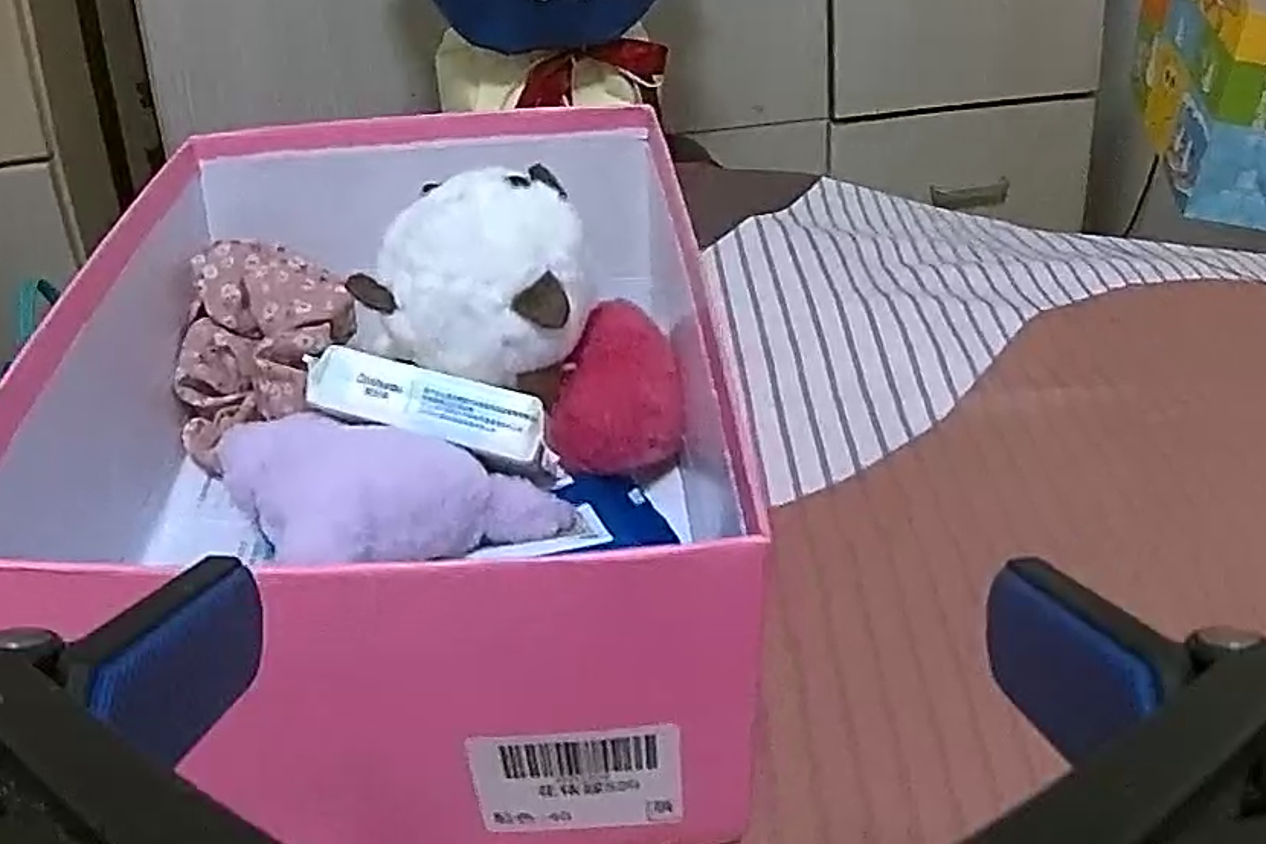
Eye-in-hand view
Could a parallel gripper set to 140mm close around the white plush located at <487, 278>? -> yes
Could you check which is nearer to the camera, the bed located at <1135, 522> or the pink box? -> the pink box
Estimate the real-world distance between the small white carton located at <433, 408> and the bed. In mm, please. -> 254mm
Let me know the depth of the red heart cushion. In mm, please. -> 392mm
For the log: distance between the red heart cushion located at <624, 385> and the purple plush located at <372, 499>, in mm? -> 107mm
